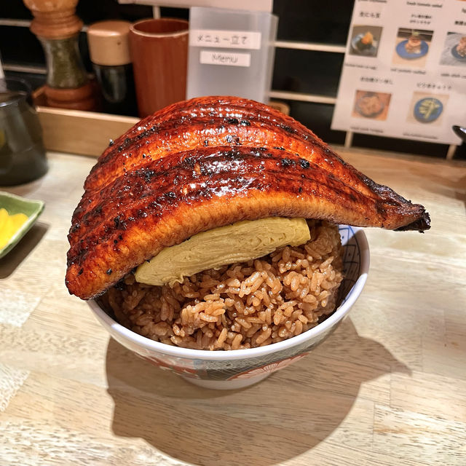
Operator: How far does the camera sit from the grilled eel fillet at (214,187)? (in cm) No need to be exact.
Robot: 38 centimetres.
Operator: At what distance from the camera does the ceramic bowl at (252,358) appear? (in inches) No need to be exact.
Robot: 15 inches.
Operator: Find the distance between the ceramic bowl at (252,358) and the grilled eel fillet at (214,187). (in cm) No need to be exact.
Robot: 10 centimetres.
